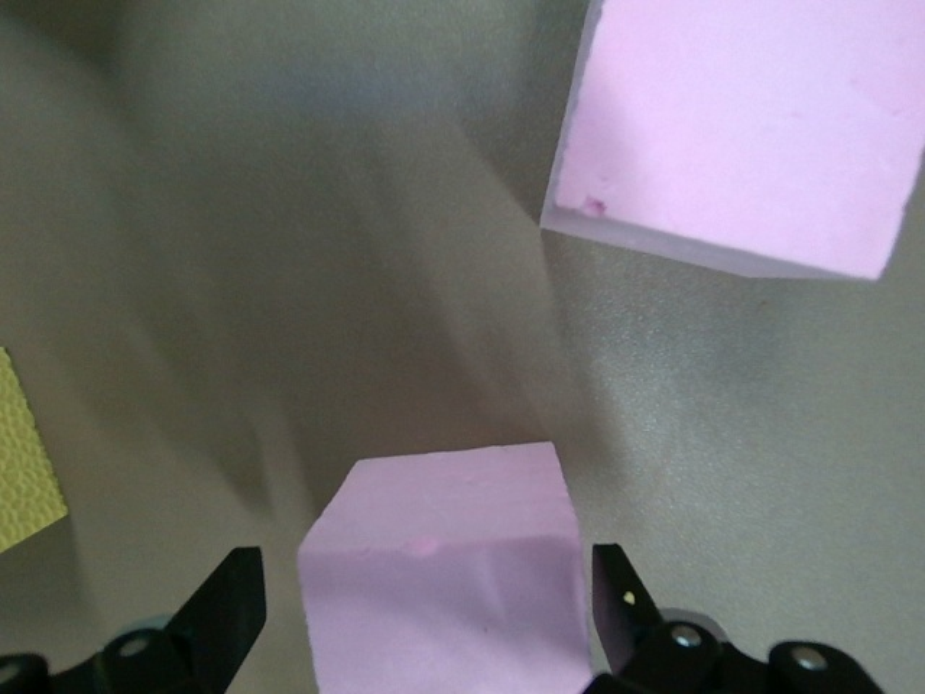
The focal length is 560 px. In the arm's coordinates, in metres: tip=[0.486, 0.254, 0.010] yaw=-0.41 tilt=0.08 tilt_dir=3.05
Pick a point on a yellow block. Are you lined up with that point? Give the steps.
Yellow block: pixel (31, 495)
Going straight down, the gripper lands at: (429, 552)
Error right in the image: about -0.127 m
Error up in the image: about 0.014 m
Image right, in the arm's axes = (cos(yaw), sin(yaw)) = (cos(-0.41), sin(-0.41)) = (0.917, -0.399)
Image up, in the arm's axes = (-sin(yaw), cos(yaw)) = (0.399, 0.917)
Move = error right * image right + error up * image up = -0.127 * (0.917, -0.399) + 0.014 * (0.399, 0.917) = (-0.111, 0.064) m
Target = tip + move = (0.486, 0.254) + (-0.111, 0.064) = (0.375, 0.318) m
Distance to move = sqrt((-0.111)^2 + 0.064^2) = 0.128 m
Lined up (within 0.02 m)? 0.128 >= 0.02, so no
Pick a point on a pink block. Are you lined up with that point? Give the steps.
Pink block: pixel (441, 563)
Going straight down, the gripper lands at: (429, 552)
Error right in the image: about 0.009 m
Error up in the image: about 0.024 m
Image right, in the arm's axes = (cos(yaw), sin(yaw)) = (cos(-0.41), sin(-0.41)) = (0.917, -0.399)
Image up, in the arm's axes = (-sin(yaw), cos(yaw)) = (0.399, 0.917)
Move = error right * image right + error up * image up = 0.009 * (0.917, -0.399) + 0.024 * (0.399, 0.917) = (0.018, 0.018) m
Target = tip + move = (0.486, 0.254) + (0.018, 0.018) = (0.504, 0.272) m
Distance to move = sqrt(0.018^2 + 0.018^2) = 0.025 m
Lined up (within 0.02 m)? 0.025 >= 0.02, so no
